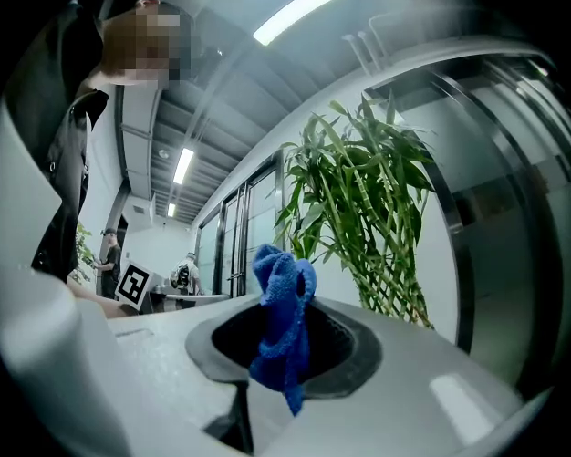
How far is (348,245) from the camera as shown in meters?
0.35

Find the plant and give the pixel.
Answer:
(365, 206)

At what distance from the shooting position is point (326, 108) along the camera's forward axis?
3.998ft

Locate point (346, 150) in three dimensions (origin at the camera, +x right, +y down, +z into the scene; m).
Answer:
(0.197, -0.257, 0.393)

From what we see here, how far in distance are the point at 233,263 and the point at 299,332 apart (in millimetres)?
1931

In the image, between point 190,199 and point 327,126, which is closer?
point 327,126

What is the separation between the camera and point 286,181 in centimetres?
138.4

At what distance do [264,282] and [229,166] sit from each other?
3.27m

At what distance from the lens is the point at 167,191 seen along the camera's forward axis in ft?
10.81

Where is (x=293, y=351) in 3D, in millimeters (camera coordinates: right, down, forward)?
(5, 81, 73)

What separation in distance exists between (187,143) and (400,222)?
3.14 meters

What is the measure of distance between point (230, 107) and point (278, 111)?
0.73 metres

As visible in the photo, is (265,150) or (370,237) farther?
(265,150)

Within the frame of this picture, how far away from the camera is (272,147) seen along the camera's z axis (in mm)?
1813

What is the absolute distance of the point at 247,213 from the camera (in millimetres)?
1942

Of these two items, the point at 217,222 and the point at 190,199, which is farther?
the point at 190,199

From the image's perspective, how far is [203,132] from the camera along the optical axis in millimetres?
1900

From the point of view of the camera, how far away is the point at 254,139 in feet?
7.19

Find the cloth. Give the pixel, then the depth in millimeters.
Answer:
(281, 315), 82 millimeters
